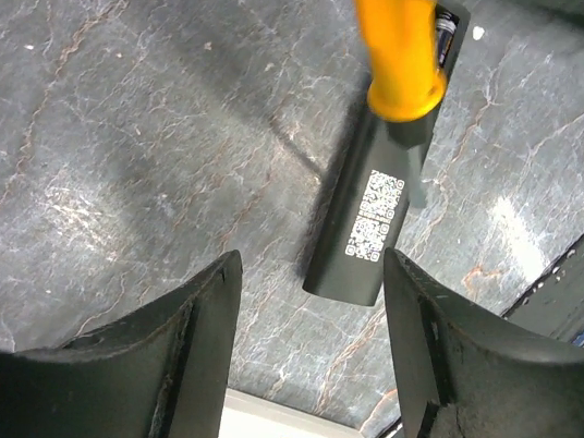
Question: Moving from the black bar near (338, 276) to the battery near (447, 23), does the horizontal pixel coordinate increase?
Answer: Yes

Question: If the image is given a quarter turn counterclockwise, would the black bar end up below or above the battery near (447, 23)?
Answer: Below

